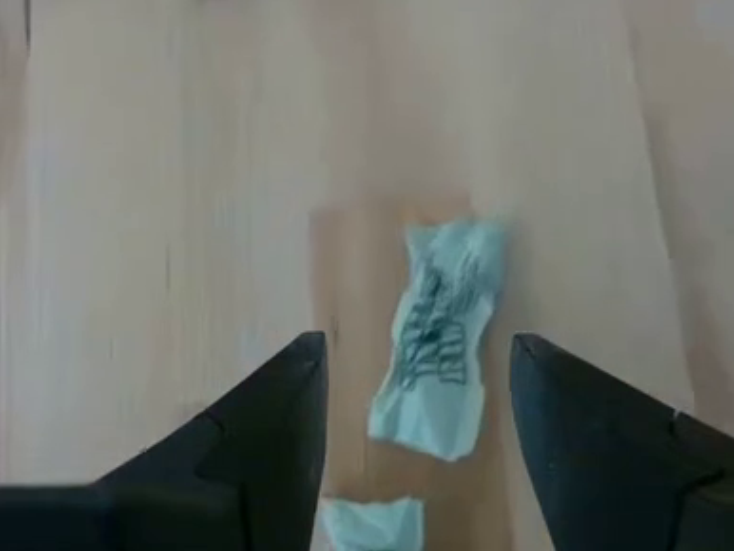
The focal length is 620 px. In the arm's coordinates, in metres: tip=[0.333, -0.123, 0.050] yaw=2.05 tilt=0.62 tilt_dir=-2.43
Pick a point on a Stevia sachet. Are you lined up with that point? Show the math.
Stevia sachet: at (436, 337)
Where the gripper would land if lowered straight down: (433, 371)
Error right in the picture ~ 0.001 m
Error up in the picture ~ 0.008 m
Picture right, in the arm's axes = (cos(yaw), sin(yaw)) = (cos(2.05), sin(2.05)) = (-0.461, 0.887)
Picture up, in the arm's axes = (-sin(yaw), cos(yaw)) = (-0.887, -0.461)
Move = error right * picture right + error up * picture up = 0.001 * (-0.461, 0.887) + 0.008 * (-0.887, -0.461) = (-0.008, -0.003) m
Goal = tip + move = (0.333, -0.123) + (-0.008, -0.003) = (0.325, -0.126) m
Distance to move = sqrt((-0.008)**2 + (-0.003)**2) = 0.009 m
Lined up (within 0.02 m)? 0.009 < 0.02, so yes
